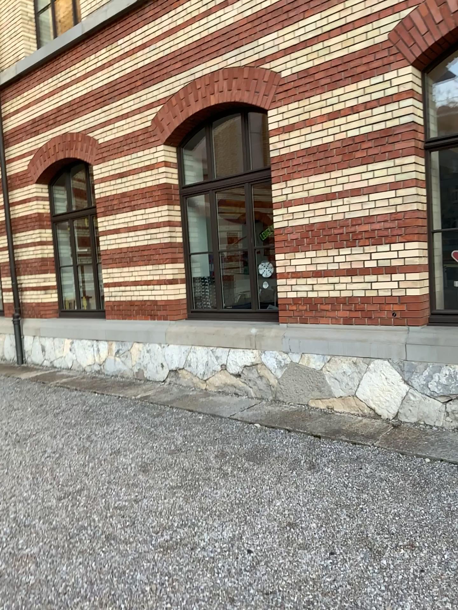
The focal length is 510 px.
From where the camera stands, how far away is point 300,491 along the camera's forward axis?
3508 mm

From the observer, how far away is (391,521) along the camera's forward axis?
3010mm

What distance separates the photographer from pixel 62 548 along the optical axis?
3020 millimetres

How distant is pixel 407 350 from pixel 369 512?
1906 millimetres

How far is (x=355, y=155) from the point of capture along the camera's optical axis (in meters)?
4.93

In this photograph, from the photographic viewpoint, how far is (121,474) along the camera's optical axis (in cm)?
405

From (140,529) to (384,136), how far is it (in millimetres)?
3911

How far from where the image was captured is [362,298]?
16.3 feet

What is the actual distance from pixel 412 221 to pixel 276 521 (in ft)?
9.57

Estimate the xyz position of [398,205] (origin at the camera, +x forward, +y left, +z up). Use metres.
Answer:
(4.70, -1.58, 0.87)

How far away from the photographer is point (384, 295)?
481 centimetres

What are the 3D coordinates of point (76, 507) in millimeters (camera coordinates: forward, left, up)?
(3535, 1057, -1460)

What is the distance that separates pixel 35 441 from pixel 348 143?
424 centimetres

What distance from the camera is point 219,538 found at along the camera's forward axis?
117 inches

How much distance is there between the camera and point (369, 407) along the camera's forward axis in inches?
193

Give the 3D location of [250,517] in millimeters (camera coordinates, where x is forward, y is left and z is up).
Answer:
(3193, -141, -1379)

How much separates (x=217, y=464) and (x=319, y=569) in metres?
1.59
